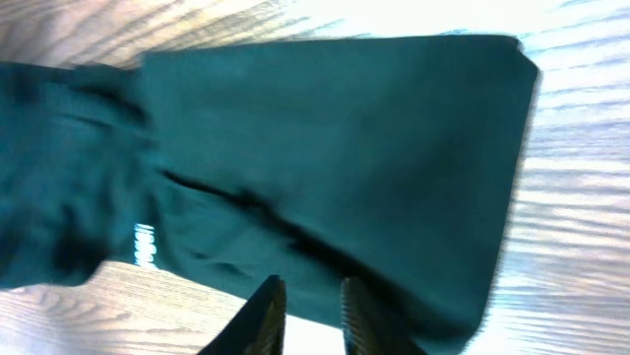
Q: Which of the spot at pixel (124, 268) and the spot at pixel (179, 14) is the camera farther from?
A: The spot at pixel (124, 268).
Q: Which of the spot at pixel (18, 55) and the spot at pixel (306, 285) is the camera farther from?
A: The spot at pixel (18, 55).
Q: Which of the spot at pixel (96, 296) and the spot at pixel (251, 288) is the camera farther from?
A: The spot at pixel (96, 296).
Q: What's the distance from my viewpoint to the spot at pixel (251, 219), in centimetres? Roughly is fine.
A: 22 centimetres.
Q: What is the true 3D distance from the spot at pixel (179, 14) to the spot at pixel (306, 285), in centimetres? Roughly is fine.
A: 20 centimetres.
